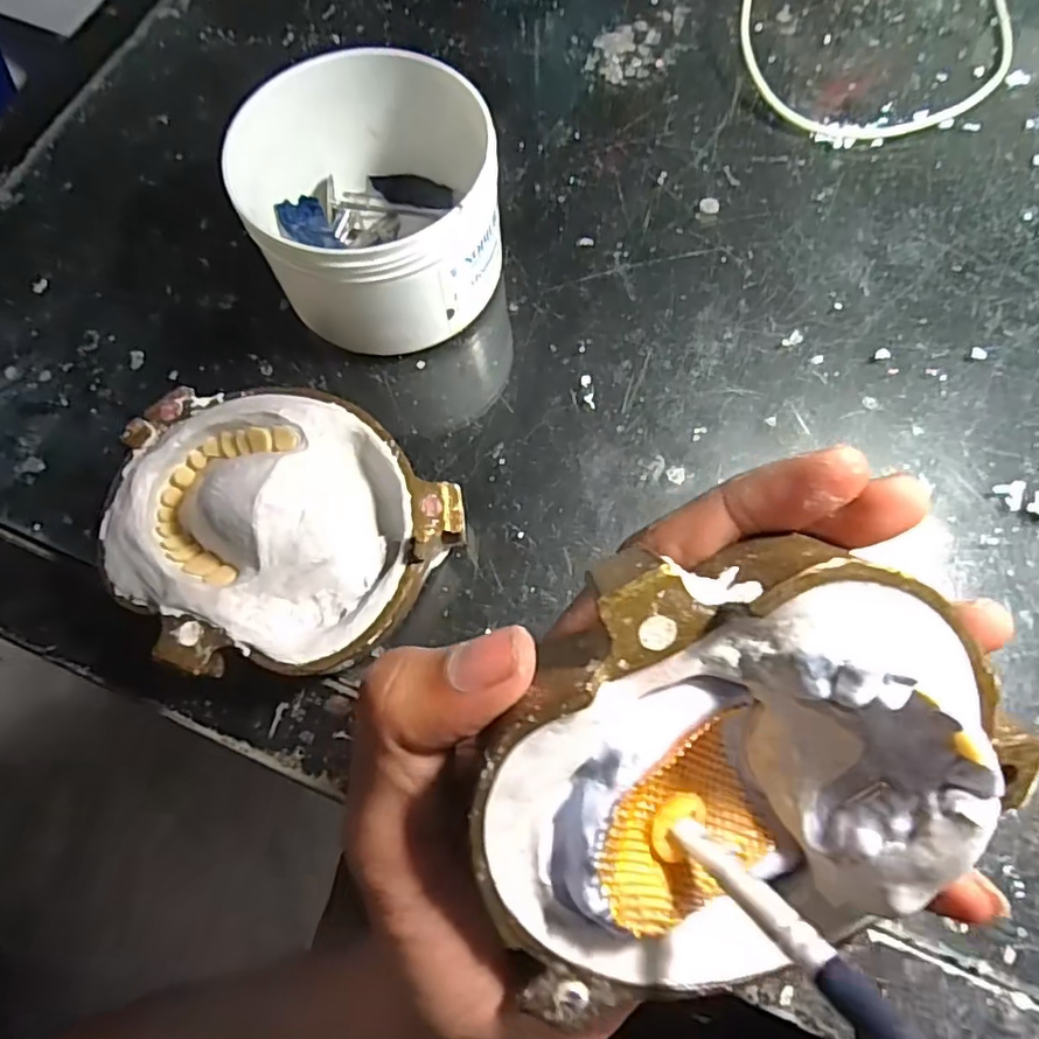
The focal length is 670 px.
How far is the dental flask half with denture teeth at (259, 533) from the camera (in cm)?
22.4
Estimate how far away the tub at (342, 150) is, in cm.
25.4
